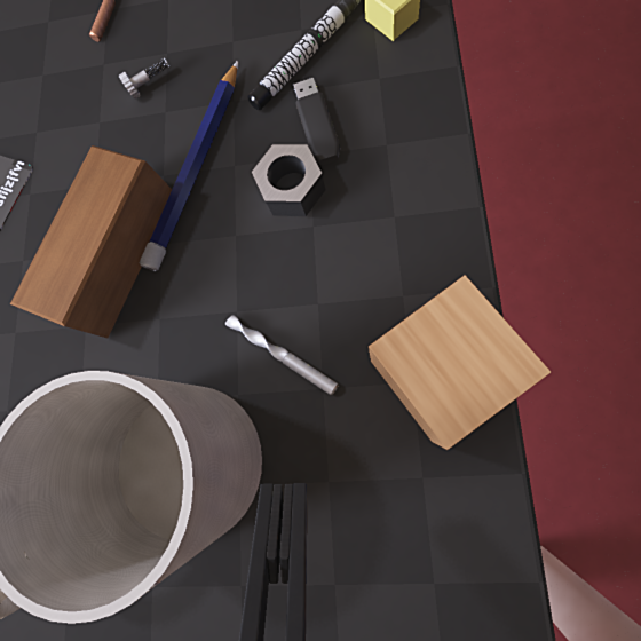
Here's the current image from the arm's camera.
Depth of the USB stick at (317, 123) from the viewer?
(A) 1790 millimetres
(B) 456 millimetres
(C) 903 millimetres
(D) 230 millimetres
(D) 230 millimetres

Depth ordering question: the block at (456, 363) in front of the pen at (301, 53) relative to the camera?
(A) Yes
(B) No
(A) Yes

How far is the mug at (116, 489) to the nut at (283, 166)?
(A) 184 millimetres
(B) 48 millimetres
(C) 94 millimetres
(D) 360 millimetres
(A) 184 millimetres

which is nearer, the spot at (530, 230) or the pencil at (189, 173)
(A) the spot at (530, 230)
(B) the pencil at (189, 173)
(B) the pencil at (189, 173)

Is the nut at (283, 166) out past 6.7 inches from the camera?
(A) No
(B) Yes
(B) Yes

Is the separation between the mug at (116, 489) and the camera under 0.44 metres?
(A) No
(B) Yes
(B) Yes

